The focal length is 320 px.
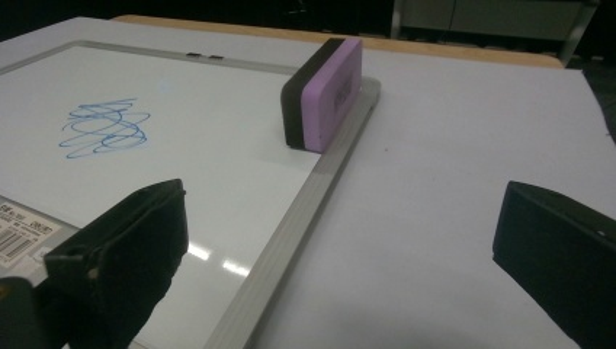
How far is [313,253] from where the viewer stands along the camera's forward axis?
0.601 feet

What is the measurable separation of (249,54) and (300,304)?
0.34 m

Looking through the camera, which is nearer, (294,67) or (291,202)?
(291,202)

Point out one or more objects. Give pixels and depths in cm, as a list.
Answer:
- eraser (323,95): 21.3 cm
- scribble (102,127): 28.0 cm

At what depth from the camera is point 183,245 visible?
8.1 centimetres

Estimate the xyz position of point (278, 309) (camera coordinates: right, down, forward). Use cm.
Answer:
(-1.5, 6.8, 15.9)

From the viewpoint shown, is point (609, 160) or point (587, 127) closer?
point (609, 160)

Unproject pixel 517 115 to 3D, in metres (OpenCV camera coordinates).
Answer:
(0.187, -0.052, 0.278)

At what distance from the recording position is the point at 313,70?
23.1cm

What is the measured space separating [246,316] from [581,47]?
181.1 cm

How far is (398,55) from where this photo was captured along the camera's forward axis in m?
0.39

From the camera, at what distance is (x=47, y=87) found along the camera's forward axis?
348mm

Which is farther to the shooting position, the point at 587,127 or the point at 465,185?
the point at 587,127

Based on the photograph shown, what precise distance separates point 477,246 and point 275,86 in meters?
0.23

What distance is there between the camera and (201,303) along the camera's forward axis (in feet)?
0.52

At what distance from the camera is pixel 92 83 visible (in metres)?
0.35

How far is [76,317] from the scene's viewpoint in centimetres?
5.6

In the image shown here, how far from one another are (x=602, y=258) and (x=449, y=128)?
8.80 inches
